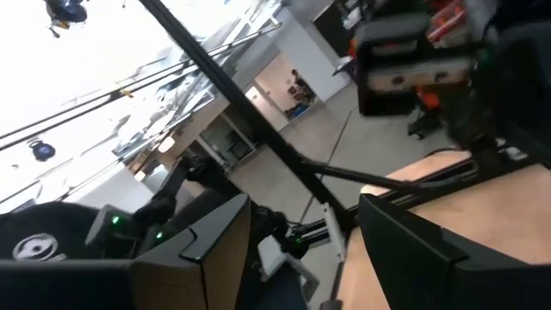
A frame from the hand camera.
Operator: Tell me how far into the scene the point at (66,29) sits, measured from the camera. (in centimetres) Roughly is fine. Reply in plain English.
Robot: The range from the camera to the point at (66,29) is 263 centimetres.
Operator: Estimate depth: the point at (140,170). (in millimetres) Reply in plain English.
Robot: Measured from the camera, the point at (140,170) is 5195 millimetres away.
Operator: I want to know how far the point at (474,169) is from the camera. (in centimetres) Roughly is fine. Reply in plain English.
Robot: The point at (474,169) appears at a camera distance of 58 centimetres.
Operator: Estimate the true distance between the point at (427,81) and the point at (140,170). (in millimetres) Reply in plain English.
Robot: The distance from the point at (427,81) to the point at (140,170) is 5699 millimetres.
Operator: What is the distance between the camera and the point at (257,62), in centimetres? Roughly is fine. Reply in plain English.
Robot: From the viewpoint of this photo, the point at (257,62) is 564 centimetres away.
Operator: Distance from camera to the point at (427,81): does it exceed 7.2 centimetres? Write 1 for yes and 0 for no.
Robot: 1
